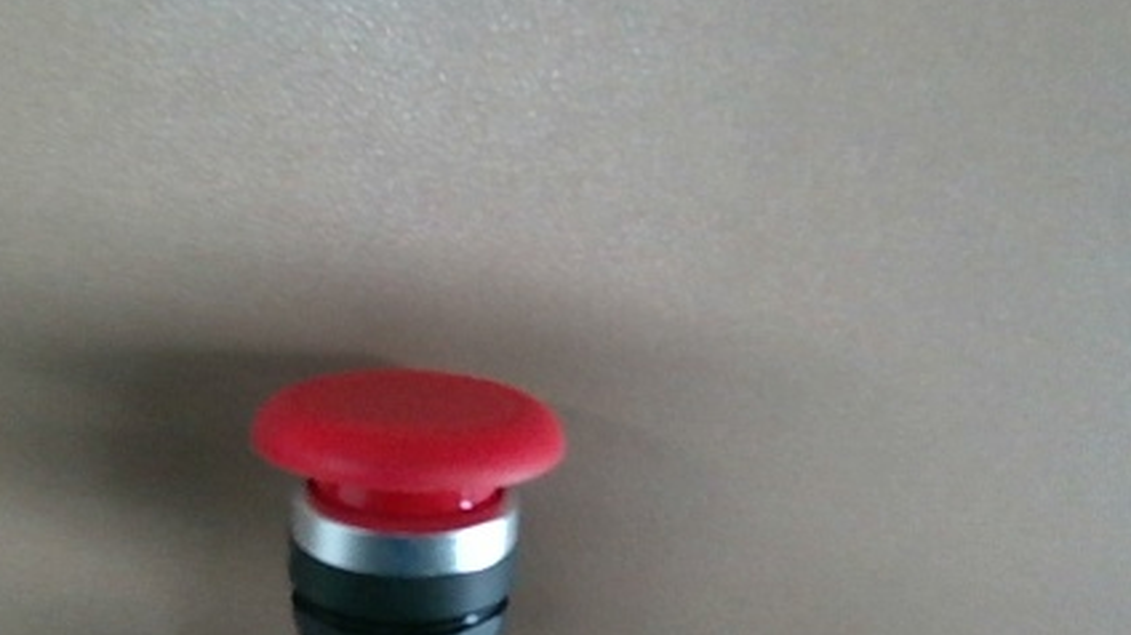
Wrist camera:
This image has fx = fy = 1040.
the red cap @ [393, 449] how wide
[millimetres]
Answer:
37 millimetres.
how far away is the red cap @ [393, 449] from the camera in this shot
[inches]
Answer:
4.8 inches.
